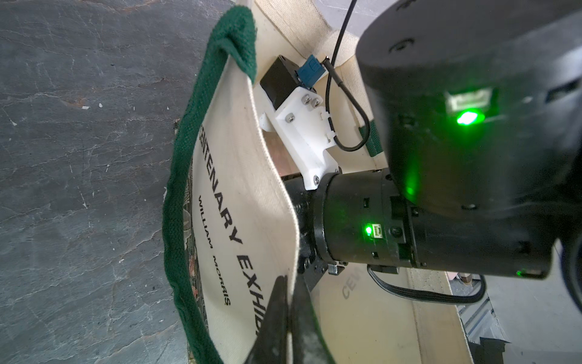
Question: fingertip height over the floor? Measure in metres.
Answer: ~0.210 meters.

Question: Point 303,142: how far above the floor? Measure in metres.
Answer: ~0.198 meters.

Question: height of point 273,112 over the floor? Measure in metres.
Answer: ~0.191 meters.

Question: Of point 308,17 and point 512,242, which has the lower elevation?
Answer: Point 308,17.

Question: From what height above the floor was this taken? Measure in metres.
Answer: ~0.302 meters.

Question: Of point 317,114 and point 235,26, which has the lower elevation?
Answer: Point 317,114.

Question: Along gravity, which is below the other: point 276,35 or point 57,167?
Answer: Point 57,167.

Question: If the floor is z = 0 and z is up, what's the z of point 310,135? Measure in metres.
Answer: ~0.200 meters.

